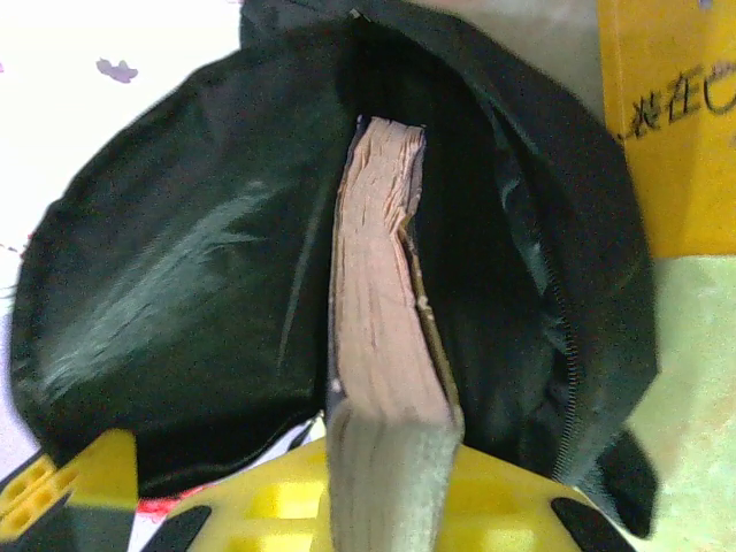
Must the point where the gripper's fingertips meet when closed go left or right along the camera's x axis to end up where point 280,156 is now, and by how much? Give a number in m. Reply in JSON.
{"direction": "left", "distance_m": 0.040}

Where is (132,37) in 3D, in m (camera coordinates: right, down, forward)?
(-0.239, -0.240, 0.444)

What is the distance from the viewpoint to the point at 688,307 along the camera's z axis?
0.18 meters

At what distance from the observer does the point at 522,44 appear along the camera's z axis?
0.25 metres

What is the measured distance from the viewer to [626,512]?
0.21 m

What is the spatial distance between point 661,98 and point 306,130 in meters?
0.14

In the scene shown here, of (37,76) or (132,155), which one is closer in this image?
(132,155)

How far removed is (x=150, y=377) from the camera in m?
0.22

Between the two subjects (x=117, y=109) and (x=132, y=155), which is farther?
(x=117, y=109)

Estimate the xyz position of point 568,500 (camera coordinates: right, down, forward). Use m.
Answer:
(0.028, 0.032, 0.063)

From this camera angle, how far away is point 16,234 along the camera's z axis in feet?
2.12

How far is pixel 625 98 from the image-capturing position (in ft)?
0.60

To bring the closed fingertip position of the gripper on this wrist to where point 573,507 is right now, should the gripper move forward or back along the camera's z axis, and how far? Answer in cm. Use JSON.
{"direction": "back", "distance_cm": 3.2}

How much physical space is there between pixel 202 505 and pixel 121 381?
173 millimetres

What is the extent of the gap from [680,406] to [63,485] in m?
0.29

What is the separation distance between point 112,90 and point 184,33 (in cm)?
11.0

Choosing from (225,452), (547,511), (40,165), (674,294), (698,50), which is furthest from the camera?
(40,165)

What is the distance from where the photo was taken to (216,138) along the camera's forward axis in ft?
0.60

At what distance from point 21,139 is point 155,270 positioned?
0.47 m

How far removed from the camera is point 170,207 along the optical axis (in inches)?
7.39

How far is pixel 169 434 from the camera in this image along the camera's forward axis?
23.6 cm

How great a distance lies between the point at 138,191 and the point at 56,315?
2.41 inches

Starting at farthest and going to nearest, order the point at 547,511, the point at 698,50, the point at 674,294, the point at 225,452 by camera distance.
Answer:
the point at 225,452, the point at 674,294, the point at 698,50, the point at 547,511

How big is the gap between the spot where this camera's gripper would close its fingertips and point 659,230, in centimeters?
15.0

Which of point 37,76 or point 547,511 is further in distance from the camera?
point 37,76

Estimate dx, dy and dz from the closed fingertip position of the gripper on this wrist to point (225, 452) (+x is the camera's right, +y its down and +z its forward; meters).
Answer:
(-0.080, 0.059, 0.148)

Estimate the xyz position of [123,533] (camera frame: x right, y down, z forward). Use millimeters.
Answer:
(-128, 132, 228)
